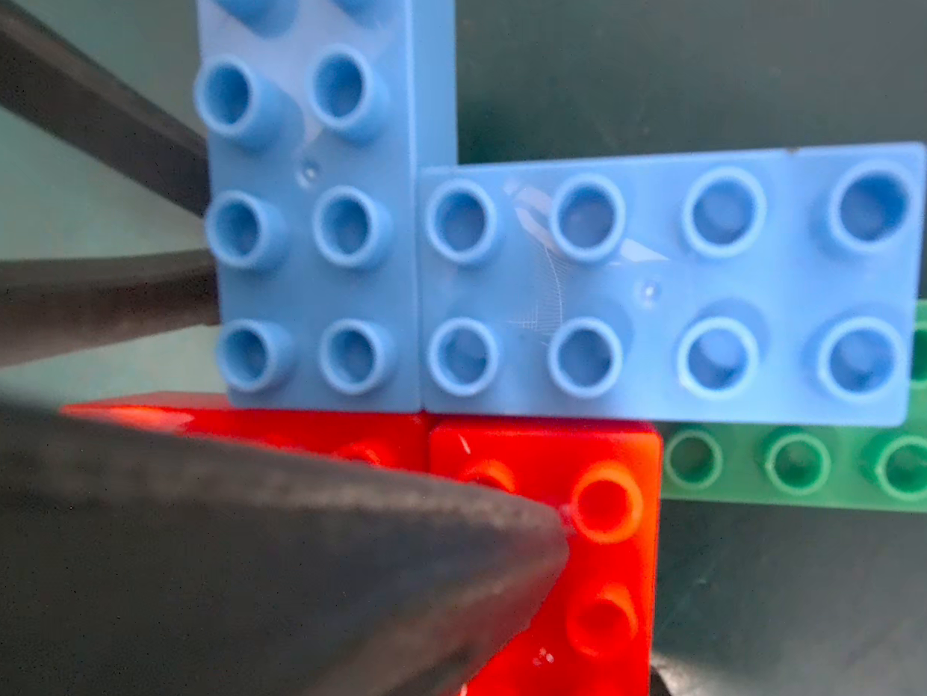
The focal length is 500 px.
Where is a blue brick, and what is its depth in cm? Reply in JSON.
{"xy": [709, 285], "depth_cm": 6.7}
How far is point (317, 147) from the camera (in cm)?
7.2
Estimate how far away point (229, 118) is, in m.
0.07
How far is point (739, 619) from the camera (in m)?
0.11
